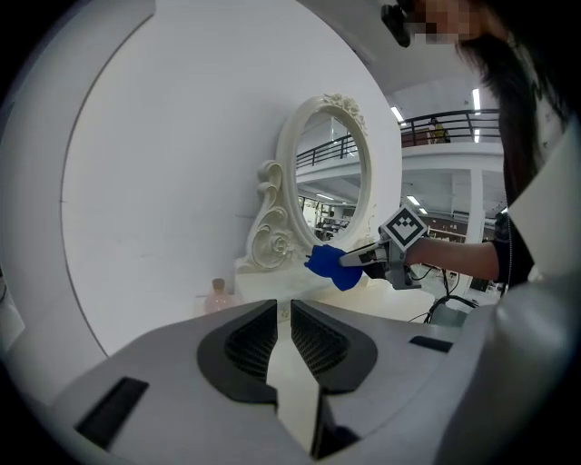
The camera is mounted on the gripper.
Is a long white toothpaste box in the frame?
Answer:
Nope
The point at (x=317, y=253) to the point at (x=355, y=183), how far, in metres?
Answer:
0.513
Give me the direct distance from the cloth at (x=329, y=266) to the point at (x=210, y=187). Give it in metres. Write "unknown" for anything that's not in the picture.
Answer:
0.380
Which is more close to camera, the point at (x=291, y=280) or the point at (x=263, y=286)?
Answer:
point at (x=263, y=286)
